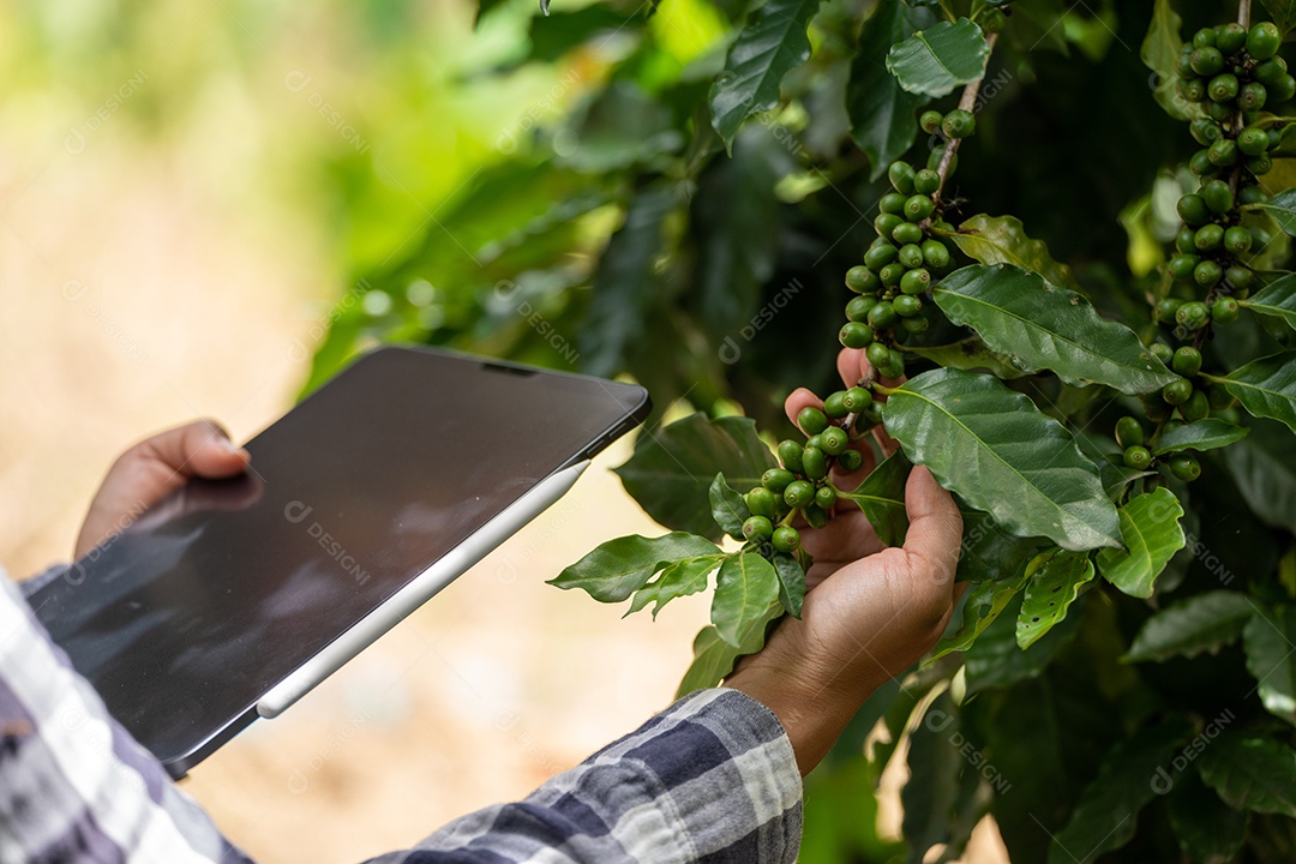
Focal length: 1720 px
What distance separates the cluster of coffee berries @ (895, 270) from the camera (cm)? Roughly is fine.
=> 64 cm.
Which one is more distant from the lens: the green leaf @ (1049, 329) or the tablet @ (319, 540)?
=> The tablet.
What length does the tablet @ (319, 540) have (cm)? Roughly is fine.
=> 26 cm.
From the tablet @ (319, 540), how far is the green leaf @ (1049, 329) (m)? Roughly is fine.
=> 0.32 m.
